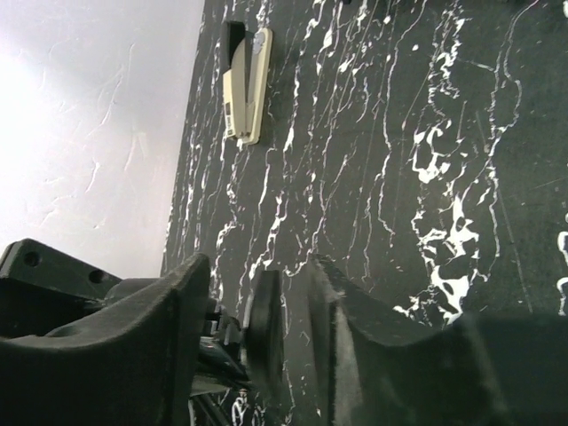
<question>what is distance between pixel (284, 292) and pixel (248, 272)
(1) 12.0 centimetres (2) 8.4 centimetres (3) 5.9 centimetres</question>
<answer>2</answer>
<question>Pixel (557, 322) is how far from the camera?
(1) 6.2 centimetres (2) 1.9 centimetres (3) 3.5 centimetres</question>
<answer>3</answer>
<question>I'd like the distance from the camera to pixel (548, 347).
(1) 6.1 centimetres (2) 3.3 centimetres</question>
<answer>2</answer>
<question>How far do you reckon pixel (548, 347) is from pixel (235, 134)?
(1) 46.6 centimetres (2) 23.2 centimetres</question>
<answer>1</answer>
